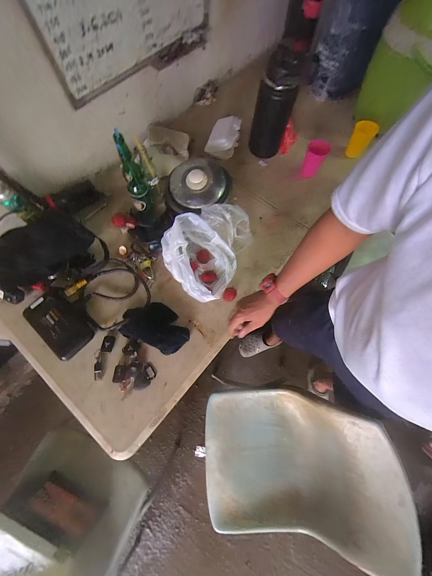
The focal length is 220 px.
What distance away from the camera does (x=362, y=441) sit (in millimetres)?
613

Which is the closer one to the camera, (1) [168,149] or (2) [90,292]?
(2) [90,292]

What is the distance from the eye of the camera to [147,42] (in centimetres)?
68.5

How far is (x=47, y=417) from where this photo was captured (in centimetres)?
138.6

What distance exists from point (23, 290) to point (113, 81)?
70.5 centimetres

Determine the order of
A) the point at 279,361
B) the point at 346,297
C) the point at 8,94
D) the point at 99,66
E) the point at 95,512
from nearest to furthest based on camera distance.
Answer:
1. the point at 346,297
2. the point at 8,94
3. the point at 99,66
4. the point at 95,512
5. the point at 279,361

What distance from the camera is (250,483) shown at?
2.517 feet

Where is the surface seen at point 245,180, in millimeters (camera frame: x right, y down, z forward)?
(115, -417, 847)

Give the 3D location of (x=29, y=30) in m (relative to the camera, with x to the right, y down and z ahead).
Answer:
(-0.411, -0.567, 0.480)

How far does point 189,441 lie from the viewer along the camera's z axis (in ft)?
3.882

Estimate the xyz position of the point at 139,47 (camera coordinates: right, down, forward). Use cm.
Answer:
(-23.9, -75.2, 67.9)

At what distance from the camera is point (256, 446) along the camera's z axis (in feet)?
2.666

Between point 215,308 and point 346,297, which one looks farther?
point 215,308

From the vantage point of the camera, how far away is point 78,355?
62.3 centimetres

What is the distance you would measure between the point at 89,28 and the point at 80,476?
138.9cm

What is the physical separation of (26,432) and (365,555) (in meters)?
1.731

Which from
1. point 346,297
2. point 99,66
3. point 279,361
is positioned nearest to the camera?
point 346,297

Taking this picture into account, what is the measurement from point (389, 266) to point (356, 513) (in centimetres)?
79.7

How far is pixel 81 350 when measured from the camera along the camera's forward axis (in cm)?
62.9

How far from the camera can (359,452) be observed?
2.087 feet

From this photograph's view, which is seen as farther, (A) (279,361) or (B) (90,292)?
(A) (279,361)

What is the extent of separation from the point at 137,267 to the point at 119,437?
1.586 ft

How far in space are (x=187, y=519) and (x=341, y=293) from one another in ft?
4.480
